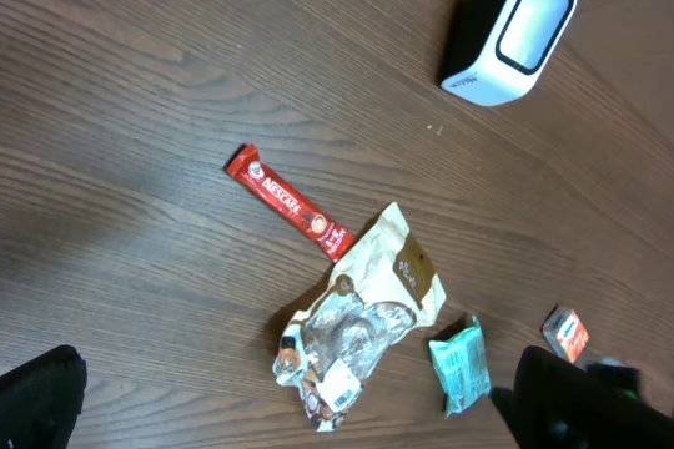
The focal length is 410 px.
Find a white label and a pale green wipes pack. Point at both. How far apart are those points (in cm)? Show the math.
White label: pixel (340, 387), depth ≈ 41.7 cm
Pale green wipes pack: pixel (459, 353), depth ≈ 50.6 cm
Offset in the image plane ≈ 16.1 cm
Depth offset = 50.6 − 41.7 = 8.9 cm
Total distance = √(offset in the image plane² + depth offset²) = √(16.1² + 8.9²) = 18.4 cm
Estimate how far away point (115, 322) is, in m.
0.341
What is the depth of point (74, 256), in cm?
32.0
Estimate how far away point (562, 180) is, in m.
0.584
